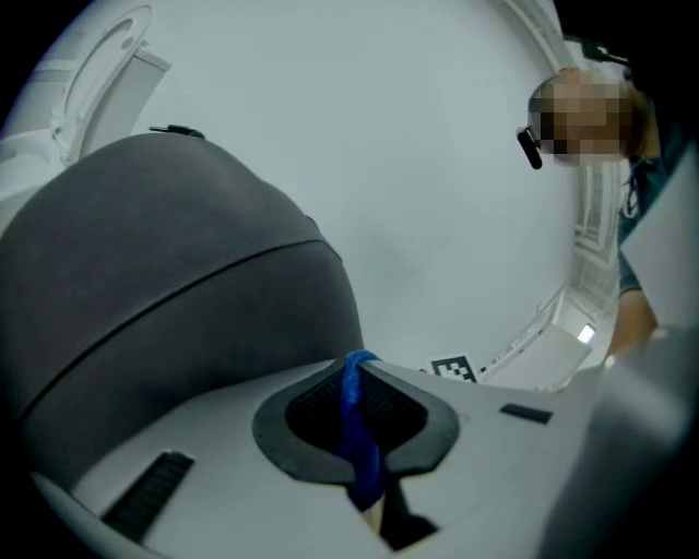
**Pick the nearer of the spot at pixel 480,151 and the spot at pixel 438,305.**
spot at pixel 480,151

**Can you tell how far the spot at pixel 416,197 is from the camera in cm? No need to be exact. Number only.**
65

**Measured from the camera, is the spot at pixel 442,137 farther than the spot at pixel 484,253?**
no

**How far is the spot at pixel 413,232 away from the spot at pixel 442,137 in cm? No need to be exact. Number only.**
46

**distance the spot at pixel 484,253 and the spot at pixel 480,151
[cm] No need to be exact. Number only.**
57

